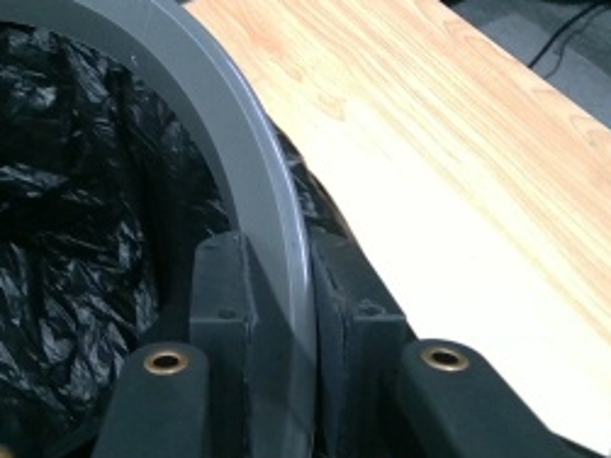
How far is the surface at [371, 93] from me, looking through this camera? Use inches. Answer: roughly 20.7 inches
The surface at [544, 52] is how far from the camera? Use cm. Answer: roughly 152.4 centimetres
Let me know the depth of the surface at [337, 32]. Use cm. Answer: roughly 57.4 centimetres
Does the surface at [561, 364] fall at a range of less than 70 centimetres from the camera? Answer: yes
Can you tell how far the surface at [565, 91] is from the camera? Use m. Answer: roughly 1.449 metres
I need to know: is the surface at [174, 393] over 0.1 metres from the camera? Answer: no
